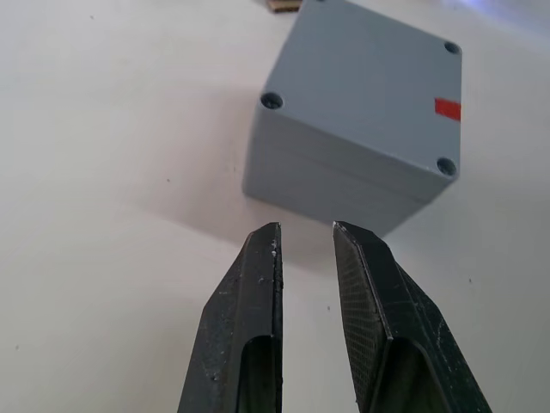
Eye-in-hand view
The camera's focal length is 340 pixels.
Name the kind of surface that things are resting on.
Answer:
A plain, whitish flat surface
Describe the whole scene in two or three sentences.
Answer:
A grey box with round recesses at its corners and a small red mark on top sits on a pale surface. The two black jaws of a gripper reach in from the bottom of the view, pointing towards the box. A bit of something brown is partly visible at the top edge.
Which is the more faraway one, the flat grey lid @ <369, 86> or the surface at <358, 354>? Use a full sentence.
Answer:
Of the two, the flat grey lid @ <369, 86> and the surface at <358, 354>, the farther is the flat grey lid @ <369, 86>.
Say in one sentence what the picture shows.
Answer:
The picture shows a black two-jawed gripper in front of a grey box on a pale surface.
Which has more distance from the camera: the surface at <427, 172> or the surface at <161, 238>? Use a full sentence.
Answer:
Of the surface at <161, 238> and the surface at <427, 172>, the camera is farther from the surface at <161, 238>.
